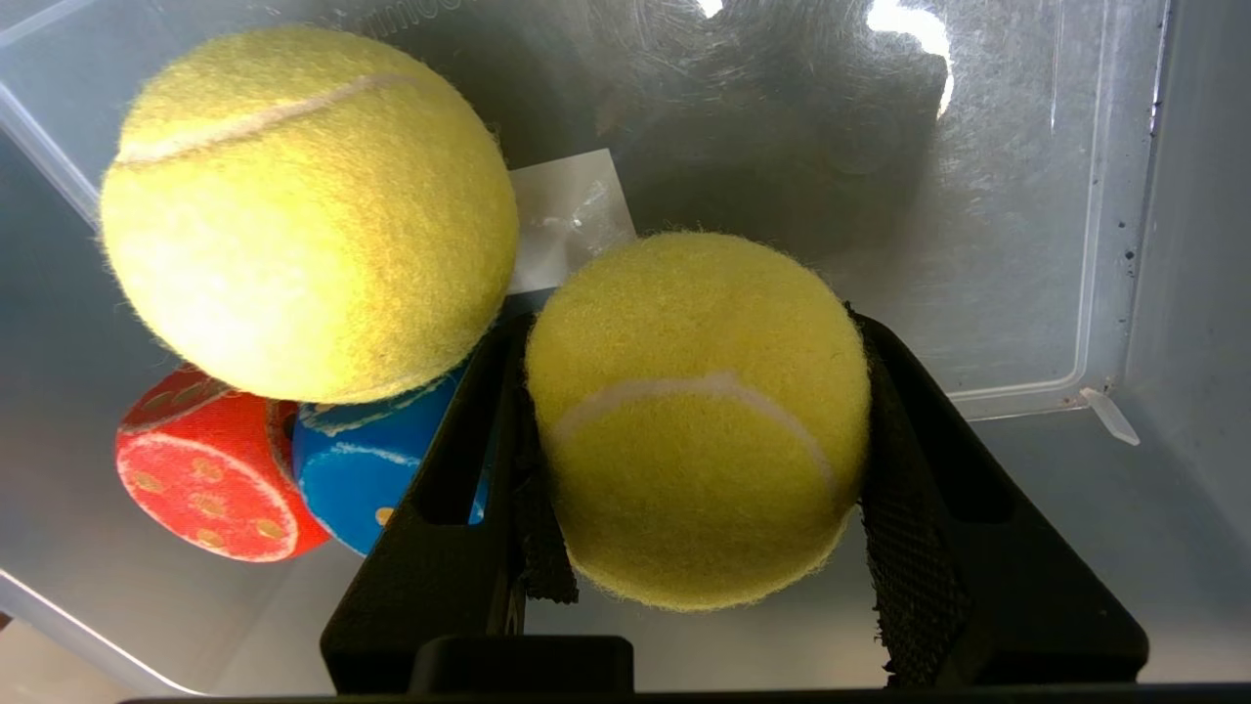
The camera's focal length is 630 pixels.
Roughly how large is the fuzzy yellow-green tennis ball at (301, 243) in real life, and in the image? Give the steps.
True size ≈ 5.9 cm
Edge pixels: (252, 391), (369, 40)
Size in the image = √((369 − 252)² + (391 − 40)²) = 370 px
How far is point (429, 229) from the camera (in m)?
0.099
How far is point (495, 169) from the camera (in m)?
0.110
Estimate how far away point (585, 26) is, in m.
0.117
